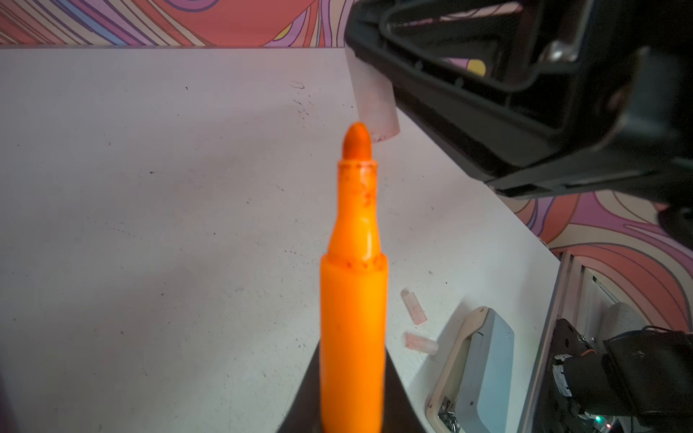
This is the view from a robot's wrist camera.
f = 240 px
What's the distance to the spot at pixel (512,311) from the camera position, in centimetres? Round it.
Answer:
39 cm.
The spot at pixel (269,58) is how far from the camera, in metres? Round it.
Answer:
Looks like 0.49 m.
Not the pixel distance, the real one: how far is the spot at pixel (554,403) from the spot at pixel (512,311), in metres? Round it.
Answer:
Around 0.11 m.
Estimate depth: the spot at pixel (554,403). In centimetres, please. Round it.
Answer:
The camera is 32 cm from the spot at pixel (554,403).
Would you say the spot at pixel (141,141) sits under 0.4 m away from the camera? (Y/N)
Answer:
Y
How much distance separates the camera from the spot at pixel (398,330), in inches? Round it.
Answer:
I'd estimate 12 in.
